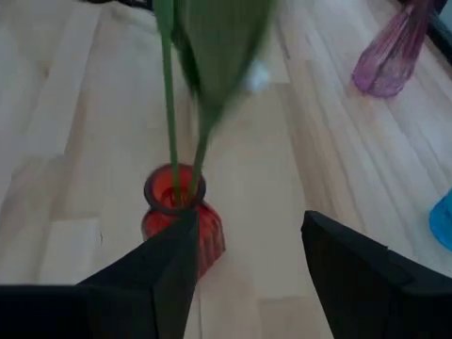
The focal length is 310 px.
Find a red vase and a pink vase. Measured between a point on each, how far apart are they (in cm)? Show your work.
Red vase: at (167, 210), depth ~ 18.7 cm
Pink vase: at (384, 69), depth ~ 37.7 cm
Offset in the image plane ~ 27.7 cm
Depth offset = 37.7 - 18.7 = 19.0 cm
Total distance = sqrt(offset in the image plane**2 + depth offset**2) = sqrt(27.7**2 + 19.0**2) = 33.6 cm
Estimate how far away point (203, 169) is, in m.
0.323
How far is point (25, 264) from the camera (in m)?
0.260
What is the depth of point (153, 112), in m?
0.366
